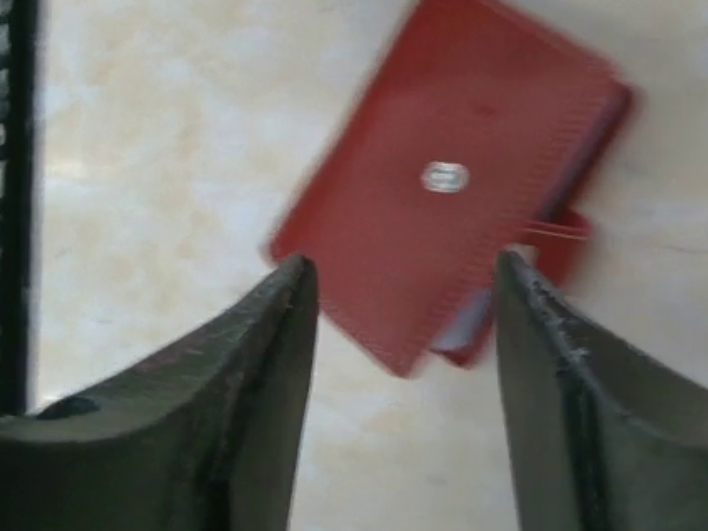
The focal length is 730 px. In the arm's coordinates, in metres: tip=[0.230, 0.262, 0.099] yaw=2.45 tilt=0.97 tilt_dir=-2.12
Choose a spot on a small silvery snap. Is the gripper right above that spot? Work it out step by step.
Small silvery snap: at (446, 176)
Where the gripper would land: (451, 263)
Gap right in the image ≈ -0.001 m
Gap up in the image ≈ 0.025 m
Image right, in the arm's axes = (cos(yaw), sin(yaw)) = (cos(2.45), sin(2.45)) = (-0.770, 0.638)
Image up, in the arm's axes = (-sin(yaw), cos(yaw)) = (-0.638, -0.770)
Move = gap right * image right + gap up * image up = -0.001 * (-0.770, 0.638) + 0.025 * (-0.638, -0.770) = (-0.015, -0.020) m
Target = tip + move = (0.230, 0.262) + (-0.015, -0.020) = (0.215, 0.242) m
Length of the move = sqrt((-0.015)^2 + (-0.020)^2) = 0.025 m
Lined up (within 0.02 m)? 0.025 >= 0.02, so no
